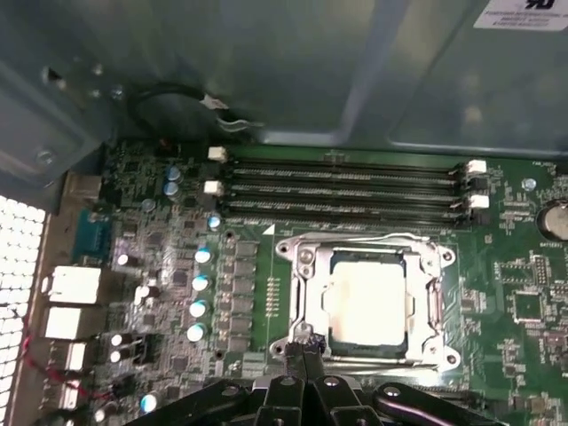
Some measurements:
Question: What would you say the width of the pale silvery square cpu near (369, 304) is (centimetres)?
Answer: About 4.4cm

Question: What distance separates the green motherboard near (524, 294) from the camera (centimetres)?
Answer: About 20.0cm

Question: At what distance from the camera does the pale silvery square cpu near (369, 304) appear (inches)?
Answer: About 7.5in

